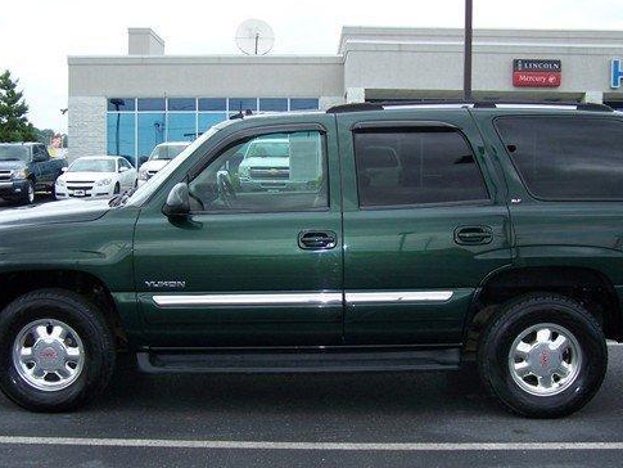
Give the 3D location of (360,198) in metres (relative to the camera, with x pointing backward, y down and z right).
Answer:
(-5.13, -0.22, 0.30)

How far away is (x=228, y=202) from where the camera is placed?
521cm

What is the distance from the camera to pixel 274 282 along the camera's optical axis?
501cm

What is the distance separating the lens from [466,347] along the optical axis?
5.42 metres

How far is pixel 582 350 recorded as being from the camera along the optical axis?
16.9ft

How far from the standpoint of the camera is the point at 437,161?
5.24m

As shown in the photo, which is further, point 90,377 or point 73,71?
point 73,71

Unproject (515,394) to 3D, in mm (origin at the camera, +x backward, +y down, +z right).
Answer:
(-5158, 998, 1274)

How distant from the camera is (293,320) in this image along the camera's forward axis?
16.6 ft

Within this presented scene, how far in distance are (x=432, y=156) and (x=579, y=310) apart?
1327mm

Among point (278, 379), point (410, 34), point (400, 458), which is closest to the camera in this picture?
point (400, 458)

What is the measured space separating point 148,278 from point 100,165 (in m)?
19.7

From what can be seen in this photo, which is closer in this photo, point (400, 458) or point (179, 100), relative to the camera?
point (400, 458)

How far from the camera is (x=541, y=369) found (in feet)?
17.0

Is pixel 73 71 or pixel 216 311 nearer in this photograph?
pixel 216 311

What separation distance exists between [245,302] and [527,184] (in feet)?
6.25

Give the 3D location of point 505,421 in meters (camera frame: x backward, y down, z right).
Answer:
(-5.18, 1.17, 1.22)

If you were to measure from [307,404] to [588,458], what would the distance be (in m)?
1.85

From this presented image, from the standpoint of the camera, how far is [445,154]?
207 inches

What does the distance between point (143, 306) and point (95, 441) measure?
0.84 m

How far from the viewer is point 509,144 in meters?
5.28

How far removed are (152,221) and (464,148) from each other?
6.59 feet

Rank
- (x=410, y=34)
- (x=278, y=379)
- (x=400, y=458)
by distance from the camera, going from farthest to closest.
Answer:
1. (x=410, y=34)
2. (x=278, y=379)
3. (x=400, y=458)
